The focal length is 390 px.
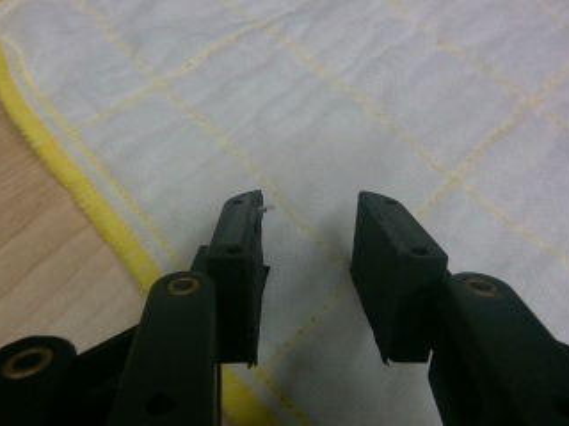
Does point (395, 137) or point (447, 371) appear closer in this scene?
point (447, 371)

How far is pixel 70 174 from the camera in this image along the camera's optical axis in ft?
0.409

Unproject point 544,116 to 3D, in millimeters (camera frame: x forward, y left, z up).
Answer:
(139, -93, 34)

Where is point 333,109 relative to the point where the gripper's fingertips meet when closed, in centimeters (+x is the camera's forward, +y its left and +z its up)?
(2.8, -1.1, 3.9)

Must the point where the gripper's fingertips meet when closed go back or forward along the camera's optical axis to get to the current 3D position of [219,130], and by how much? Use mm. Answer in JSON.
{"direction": "forward", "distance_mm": 22}

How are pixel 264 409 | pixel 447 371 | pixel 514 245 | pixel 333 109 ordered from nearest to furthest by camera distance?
pixel 447 371 < pixel 264 409 < pixel 514 245 < pixel 333 109

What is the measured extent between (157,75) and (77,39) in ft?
0.133

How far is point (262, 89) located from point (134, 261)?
76 millimetres

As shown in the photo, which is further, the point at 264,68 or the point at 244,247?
the point at 264,68

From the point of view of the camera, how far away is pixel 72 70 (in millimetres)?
145

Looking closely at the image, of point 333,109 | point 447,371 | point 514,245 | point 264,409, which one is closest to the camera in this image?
point 447,371

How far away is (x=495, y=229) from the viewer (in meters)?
0.119

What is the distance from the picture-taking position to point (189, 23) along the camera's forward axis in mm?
158

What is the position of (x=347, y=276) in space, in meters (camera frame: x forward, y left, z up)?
(0.112, -0.018, -0.018)

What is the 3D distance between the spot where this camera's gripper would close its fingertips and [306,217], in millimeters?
8

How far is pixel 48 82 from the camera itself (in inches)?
5.60

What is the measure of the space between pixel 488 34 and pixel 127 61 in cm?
14.5

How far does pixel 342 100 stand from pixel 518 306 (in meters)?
0.097

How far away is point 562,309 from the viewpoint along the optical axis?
0.108 m

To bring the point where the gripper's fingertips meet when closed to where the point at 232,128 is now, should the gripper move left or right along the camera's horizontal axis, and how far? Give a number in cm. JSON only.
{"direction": "left", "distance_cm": 2.5}

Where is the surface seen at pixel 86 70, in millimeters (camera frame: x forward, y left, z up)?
(145, 76, 55)

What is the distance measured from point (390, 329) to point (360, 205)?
0.030 m

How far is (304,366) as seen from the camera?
0.101 metres

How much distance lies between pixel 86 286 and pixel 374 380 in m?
0.083

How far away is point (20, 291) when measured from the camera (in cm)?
10.7

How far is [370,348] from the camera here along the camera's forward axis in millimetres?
103

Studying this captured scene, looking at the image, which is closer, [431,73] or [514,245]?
[514,245]
